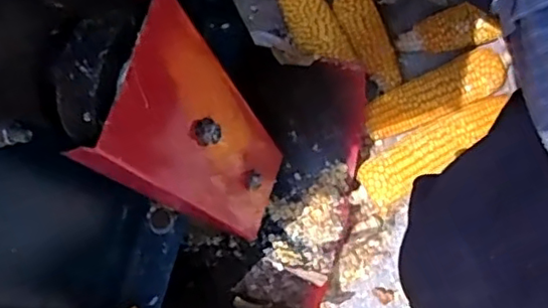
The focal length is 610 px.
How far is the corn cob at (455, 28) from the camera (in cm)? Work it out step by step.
Edge pixels: (395, 45), (495, 20)
Actual size ≈ 12.5 cm
Apparent size = √((495 − 395)² + (45 − 20)²) = 103 px
Depth = focal length × actual size / apparent size = 610 × 12.5 / 103 = 74.0 cm
